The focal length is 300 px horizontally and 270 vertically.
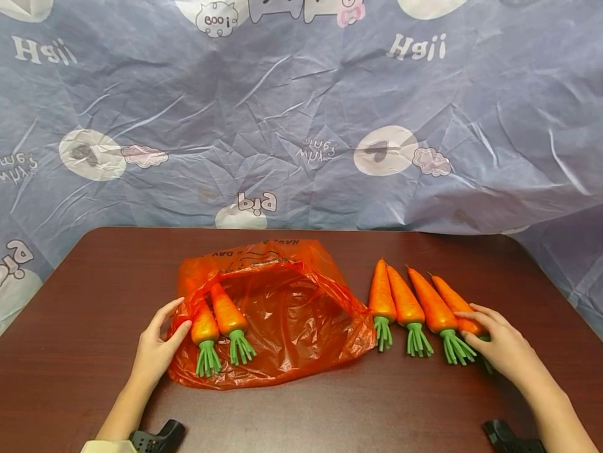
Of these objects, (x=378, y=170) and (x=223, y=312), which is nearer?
(x=223, y=312)

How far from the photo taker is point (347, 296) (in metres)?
0.461

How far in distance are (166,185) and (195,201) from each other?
78 mm

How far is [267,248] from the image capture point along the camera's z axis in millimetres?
571

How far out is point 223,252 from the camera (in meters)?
0.570

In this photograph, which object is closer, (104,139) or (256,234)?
(104,139)

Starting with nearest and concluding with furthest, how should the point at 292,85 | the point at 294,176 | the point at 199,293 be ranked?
the point at 199,293, the point at 292,85, the point at 294,176

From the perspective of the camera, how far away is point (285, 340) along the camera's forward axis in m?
0.487

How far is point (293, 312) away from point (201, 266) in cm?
19.0

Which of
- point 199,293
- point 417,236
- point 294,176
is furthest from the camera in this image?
point 417,236

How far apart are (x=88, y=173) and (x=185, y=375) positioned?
0.520 metres

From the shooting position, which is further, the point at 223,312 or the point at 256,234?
the point at 256,234

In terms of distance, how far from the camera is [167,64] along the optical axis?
0.459m

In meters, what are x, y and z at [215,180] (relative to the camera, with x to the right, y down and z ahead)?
(-0.200, -0.117, 0.671)

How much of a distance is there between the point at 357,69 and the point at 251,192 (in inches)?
13.76

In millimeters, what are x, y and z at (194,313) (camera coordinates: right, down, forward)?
(-169, 152, 454)

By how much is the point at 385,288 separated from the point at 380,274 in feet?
0.129

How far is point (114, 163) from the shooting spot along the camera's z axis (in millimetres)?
614

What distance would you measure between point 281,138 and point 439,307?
452 mm

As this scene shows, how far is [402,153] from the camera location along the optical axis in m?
0.661

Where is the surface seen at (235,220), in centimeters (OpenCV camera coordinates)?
(-17.3, -1.8, 77.0)

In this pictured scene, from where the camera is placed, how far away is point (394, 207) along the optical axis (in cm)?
73.5

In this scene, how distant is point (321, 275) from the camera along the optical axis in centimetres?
48.3
